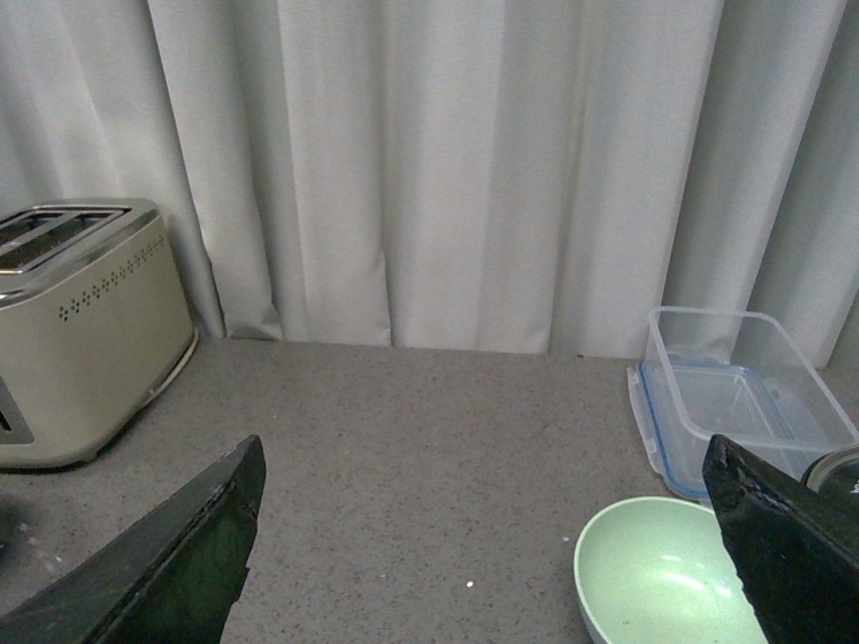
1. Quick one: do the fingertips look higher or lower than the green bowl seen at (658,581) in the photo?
The fingertips are higher in the photo.
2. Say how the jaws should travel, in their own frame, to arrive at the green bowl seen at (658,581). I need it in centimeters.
Move 15.3 cm to the right, 27.4 cm down and 16.0 cm forward.
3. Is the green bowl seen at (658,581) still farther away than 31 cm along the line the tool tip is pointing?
no
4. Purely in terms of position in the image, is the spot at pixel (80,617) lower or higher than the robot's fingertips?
The spot at pixel (80,617) is lower in the image.
